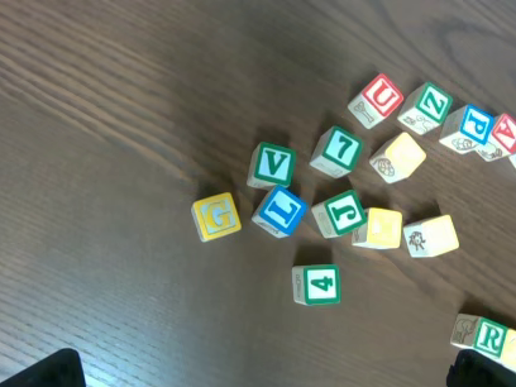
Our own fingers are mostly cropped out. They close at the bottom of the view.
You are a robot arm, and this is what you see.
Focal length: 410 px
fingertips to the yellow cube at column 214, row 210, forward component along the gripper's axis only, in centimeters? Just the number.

21.4

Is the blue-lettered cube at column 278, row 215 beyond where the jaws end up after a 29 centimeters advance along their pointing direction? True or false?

False

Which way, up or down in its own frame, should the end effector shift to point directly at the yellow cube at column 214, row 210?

down

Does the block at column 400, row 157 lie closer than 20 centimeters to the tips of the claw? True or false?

False

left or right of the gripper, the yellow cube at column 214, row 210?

left

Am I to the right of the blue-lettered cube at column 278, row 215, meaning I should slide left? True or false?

False

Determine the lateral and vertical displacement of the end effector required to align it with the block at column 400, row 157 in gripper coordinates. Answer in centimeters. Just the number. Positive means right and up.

(11.7, -2.8)

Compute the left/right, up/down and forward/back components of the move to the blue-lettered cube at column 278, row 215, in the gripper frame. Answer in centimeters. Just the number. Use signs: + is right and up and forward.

(1.2, -6.1, 22.2)

